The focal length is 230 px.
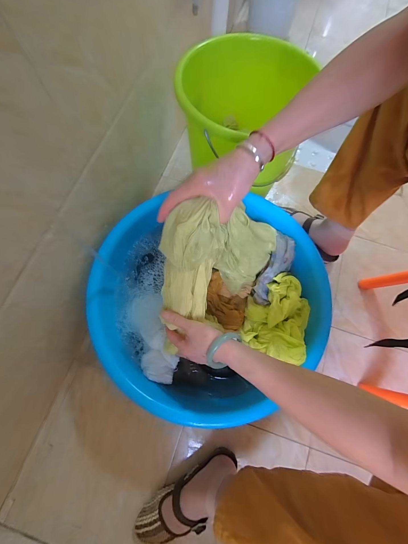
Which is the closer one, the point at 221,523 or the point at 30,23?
the point at 30,23

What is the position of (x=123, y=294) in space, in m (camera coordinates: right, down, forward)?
(-0.181, 0.052, 0.512)

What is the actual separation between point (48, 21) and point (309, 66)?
551mm

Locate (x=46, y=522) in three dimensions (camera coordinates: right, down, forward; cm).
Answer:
(-33.5, 53.2, 47.4)

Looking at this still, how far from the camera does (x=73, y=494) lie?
51.0 cm

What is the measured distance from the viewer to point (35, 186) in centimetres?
32.1

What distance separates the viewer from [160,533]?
17.91 inches

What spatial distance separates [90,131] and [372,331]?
2.614 feet

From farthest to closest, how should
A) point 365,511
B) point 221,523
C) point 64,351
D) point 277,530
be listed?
point 64,351 > point 221,523 > point 277,530 > point 365,511

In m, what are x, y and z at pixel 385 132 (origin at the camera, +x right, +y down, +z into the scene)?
(0.287, -0.220, 0.367)

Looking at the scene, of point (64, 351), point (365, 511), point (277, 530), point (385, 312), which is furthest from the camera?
point (385, 312)

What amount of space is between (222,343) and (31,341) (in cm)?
35.2

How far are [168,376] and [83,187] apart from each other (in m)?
0.402

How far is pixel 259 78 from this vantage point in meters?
0.550

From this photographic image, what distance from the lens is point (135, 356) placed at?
1.556 feet

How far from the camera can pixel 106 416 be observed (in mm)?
531

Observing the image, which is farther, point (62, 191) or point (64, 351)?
point (64, 351)

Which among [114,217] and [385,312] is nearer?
[114,217]

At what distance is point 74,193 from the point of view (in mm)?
403

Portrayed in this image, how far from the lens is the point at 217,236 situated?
0.361m

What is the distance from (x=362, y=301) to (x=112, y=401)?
2.353 ft

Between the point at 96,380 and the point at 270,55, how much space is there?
87.0 centimetres

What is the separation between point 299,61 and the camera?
21.48 inches
